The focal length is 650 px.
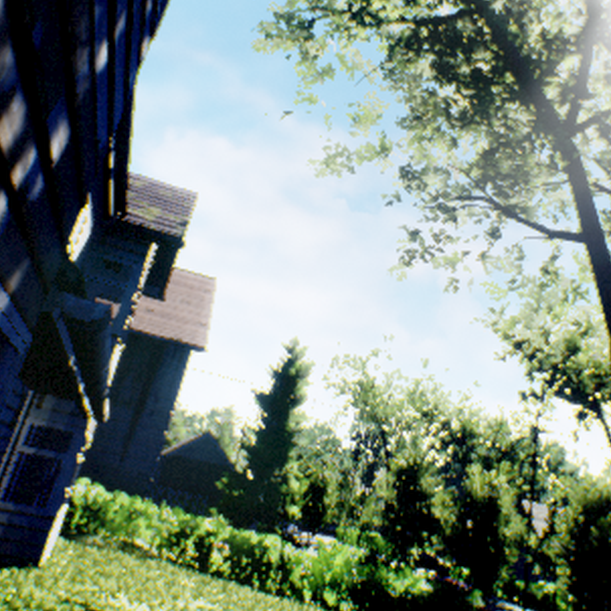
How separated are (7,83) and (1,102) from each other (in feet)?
0.17

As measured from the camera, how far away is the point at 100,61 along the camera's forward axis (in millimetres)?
2705

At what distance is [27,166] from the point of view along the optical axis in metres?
2.21

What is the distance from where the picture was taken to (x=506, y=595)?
47713mm

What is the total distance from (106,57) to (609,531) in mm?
21193

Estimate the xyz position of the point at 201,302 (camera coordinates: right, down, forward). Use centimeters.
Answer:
(-465, -42, 3078)

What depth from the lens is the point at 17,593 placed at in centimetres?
1057

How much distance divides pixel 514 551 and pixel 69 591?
20507mm

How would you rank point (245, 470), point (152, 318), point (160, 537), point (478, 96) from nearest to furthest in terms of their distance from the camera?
point (478, 96), point (160, 537), point (152, 318), point (245, 470)

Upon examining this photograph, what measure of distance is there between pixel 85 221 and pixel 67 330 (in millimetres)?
8228

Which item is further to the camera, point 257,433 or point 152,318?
point 257,433

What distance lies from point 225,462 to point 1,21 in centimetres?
5480

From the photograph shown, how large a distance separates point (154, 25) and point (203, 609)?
1294 cm

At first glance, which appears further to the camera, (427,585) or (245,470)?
(245,470)

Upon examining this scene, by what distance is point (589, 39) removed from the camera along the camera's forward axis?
1178 centimetres

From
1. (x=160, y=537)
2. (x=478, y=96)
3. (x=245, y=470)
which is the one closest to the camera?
(x=478, y=96)

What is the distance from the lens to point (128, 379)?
87.6ft

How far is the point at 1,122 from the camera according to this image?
70.1 inches

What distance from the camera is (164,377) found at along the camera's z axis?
27056mm

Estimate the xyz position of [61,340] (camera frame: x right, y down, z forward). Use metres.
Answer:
(-1.62, 0.19, 4.63)

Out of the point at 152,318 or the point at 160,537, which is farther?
the point at 152,318

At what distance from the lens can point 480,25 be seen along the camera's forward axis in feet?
44.7

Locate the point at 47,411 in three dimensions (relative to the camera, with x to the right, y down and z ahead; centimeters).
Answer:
(-494, 191, 1361)
